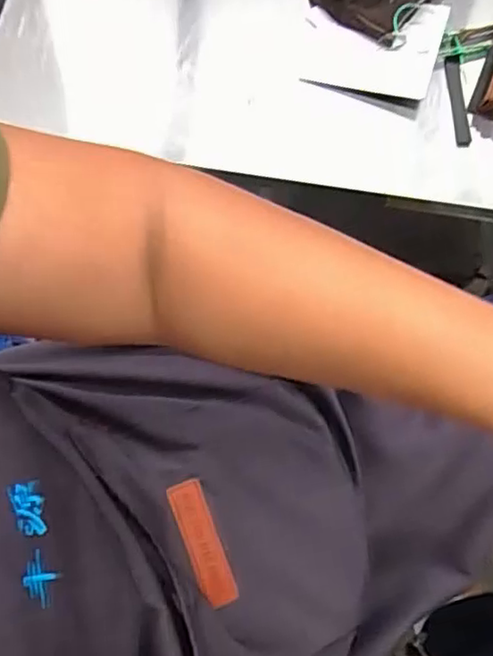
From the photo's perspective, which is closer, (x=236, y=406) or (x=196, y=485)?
(x=196, y=485)

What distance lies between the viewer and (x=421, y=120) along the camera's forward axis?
659 millimetres

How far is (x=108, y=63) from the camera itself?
794mm

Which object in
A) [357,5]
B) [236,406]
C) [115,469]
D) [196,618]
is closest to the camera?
[196,618]

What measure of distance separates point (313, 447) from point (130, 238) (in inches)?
8.38

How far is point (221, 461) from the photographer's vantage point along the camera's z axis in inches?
14.94

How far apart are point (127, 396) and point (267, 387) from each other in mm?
92

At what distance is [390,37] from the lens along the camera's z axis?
657 millimetres

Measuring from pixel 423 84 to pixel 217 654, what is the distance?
0.577m

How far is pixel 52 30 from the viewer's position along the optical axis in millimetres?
761

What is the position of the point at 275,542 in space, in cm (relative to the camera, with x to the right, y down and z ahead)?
(1.7, 12.7, 37.8)

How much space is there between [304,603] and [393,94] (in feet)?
1.707

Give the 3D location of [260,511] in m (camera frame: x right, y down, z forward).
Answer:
(0.008, 0.109, 0.379)

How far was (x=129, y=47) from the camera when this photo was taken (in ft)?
2.532

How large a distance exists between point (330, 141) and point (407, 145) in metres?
0.088

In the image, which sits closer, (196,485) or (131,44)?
(196,485)

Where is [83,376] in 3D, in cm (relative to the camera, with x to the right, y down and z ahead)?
(-10.8, 3.2, 42.2)

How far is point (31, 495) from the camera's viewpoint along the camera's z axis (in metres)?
0.213

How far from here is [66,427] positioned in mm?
380

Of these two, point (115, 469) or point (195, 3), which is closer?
point (115, 469)

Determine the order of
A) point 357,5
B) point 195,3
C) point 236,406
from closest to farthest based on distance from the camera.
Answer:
1. point 236,406
2. point 357,5
3. point 195,3

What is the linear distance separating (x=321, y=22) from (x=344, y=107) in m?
0.101

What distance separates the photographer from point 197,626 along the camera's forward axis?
325 millimetres
